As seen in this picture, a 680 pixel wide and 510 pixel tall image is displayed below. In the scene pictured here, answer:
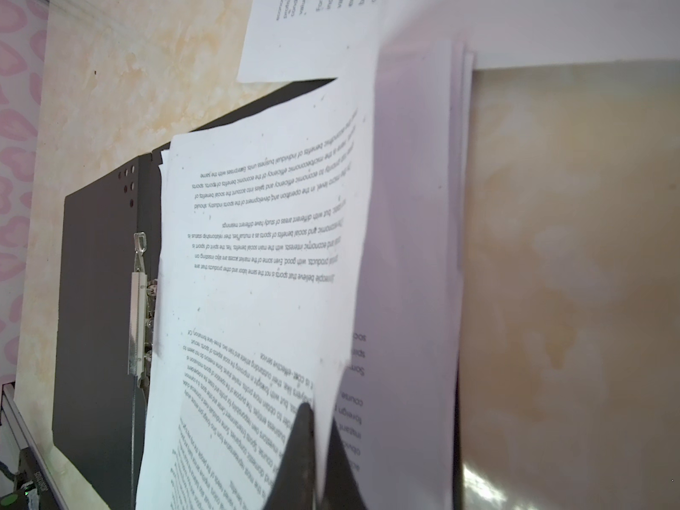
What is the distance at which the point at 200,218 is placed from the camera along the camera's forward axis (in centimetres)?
19.4

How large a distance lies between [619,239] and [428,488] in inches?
4.03

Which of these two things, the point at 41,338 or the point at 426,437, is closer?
the point at 426,437

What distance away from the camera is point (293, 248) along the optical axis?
149mm

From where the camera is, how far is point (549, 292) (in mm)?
100

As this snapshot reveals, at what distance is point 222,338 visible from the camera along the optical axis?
17.6cm

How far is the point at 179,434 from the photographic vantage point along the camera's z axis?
0.196 m

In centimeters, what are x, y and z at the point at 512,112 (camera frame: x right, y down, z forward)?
(6.0, -4.7, 10.7)

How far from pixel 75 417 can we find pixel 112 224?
0.220m

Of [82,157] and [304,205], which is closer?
[304,205]

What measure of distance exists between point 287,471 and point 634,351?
10.1 cm

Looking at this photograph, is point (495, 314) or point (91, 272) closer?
point (495, 314)

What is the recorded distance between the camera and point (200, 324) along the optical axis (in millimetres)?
188

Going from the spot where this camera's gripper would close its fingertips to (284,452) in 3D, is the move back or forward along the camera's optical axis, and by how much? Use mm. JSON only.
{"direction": "back", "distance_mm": 23}

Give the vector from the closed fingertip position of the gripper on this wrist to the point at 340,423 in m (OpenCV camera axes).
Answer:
(0.010, 0.022, 0.038)

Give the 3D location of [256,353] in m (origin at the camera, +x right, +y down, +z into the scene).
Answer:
(-0.048, 0.053, 0.158)

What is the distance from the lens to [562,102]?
10.1cm

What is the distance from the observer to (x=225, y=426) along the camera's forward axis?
0.556 ft

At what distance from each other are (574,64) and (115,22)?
16.94 inches

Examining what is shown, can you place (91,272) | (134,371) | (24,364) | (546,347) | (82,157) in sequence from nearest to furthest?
1. (546,347)
2. (134,371)
3. (91,272)
4. (82,157)
5. (24,364)

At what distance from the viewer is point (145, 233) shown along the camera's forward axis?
23.0 cm

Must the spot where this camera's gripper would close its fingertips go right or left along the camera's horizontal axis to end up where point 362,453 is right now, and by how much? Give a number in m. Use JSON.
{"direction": "right", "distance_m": 0.020}

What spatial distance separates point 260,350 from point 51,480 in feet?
1.468

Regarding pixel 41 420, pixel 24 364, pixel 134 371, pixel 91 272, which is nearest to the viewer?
pixel 134 371

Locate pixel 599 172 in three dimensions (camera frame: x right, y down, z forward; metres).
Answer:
(0.079, -0.024, 0.096)

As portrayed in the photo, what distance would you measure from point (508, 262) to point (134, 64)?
0.362m

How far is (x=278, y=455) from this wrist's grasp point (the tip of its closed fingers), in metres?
0.074
